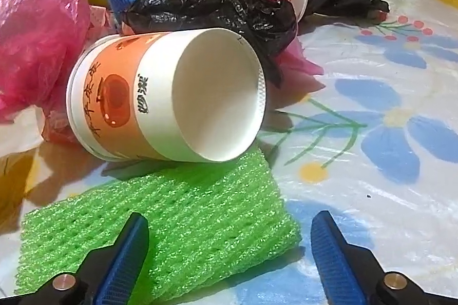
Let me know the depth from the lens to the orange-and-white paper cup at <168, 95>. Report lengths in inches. about 4.4 inches
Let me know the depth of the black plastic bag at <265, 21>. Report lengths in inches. about 6.5 inches
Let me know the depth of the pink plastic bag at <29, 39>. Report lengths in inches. about 5.0 inches
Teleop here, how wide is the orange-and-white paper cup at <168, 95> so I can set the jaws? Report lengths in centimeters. about 5.2 centimeters
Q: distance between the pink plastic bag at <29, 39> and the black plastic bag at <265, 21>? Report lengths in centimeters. about 12.5 centimeters
